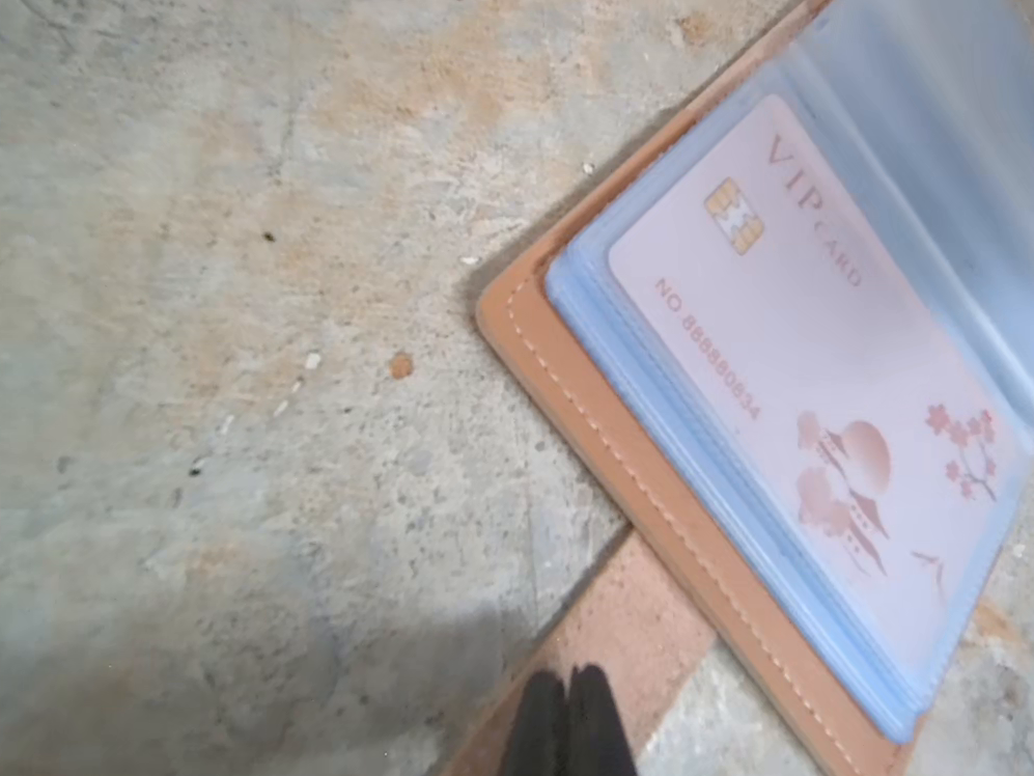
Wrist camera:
The distance between the lens and the tan card holder at 864,763 is 0.114 meters.
The physical length of the pink vip card at 871,434 comes to roughly 0.088 meters.
The camera sees the pink vip card at 871,434 at a depth of 0.127 meters.
